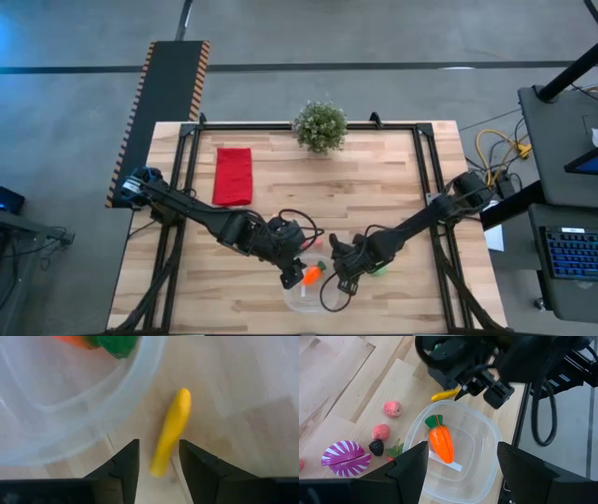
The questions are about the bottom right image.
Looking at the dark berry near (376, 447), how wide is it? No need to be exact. 1 inch
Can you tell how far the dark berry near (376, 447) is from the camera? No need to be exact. 10 inches
